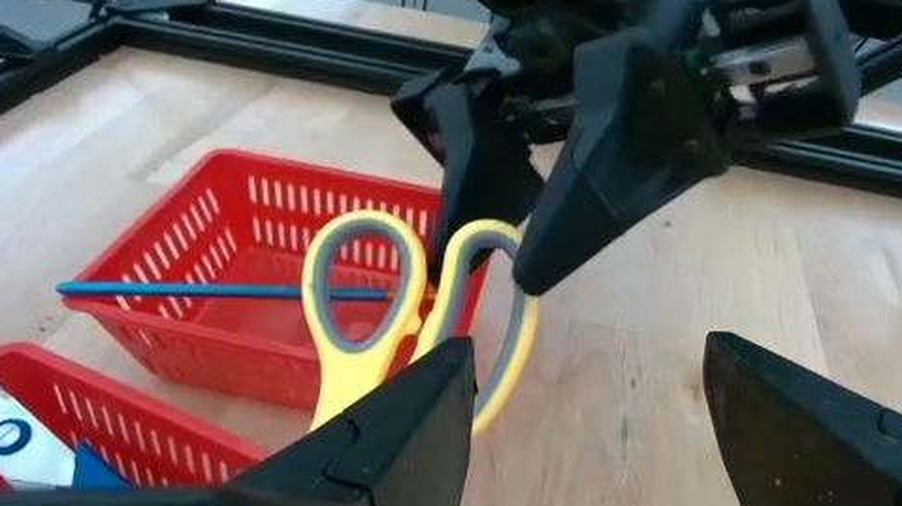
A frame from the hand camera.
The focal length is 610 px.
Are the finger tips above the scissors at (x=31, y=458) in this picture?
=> Yes.
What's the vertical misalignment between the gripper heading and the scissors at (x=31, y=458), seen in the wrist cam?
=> Shift 71 mm down to line up.
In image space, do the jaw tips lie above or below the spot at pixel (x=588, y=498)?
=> The jaw tips appear above the spot at pixel (x=588, y=498) in the photo.
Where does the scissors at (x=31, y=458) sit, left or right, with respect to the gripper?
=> Left, as far as I can tell.
